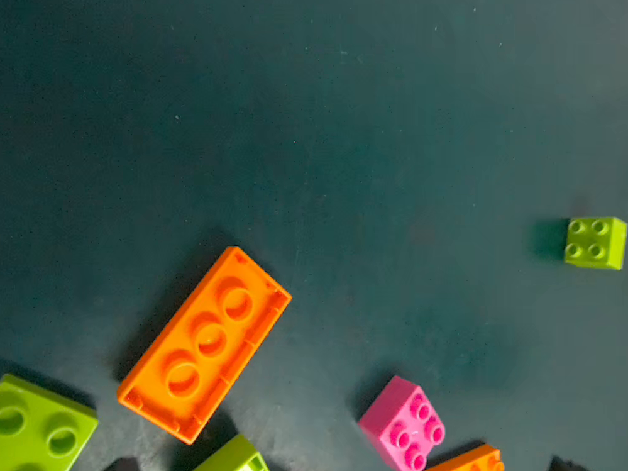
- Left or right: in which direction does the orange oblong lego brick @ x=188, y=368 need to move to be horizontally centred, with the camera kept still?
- Right
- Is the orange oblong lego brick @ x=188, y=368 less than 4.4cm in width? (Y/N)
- Y
